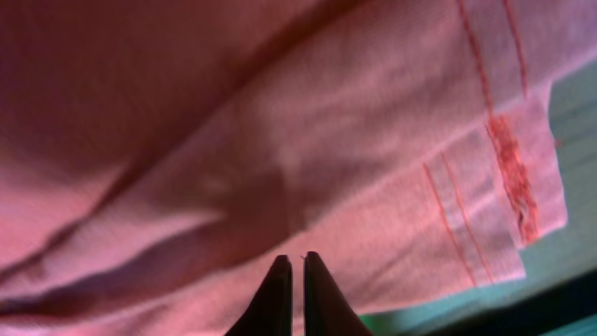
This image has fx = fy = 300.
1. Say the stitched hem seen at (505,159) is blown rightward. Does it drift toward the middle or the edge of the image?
the edge
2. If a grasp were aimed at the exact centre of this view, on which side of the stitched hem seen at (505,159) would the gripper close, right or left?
left
